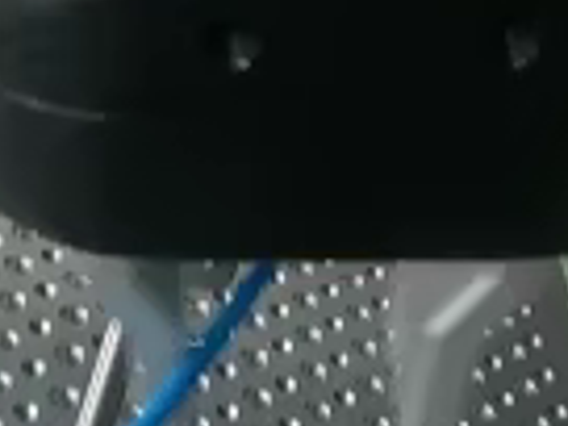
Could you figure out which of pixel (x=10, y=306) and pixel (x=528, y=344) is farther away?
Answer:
pixel (x=528, y=344)
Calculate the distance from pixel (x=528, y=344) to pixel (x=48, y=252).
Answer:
0.178 meters
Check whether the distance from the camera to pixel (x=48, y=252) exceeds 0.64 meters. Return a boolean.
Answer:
false
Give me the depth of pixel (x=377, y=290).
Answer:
0.466 meters
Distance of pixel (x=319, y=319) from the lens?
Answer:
0.438 meters
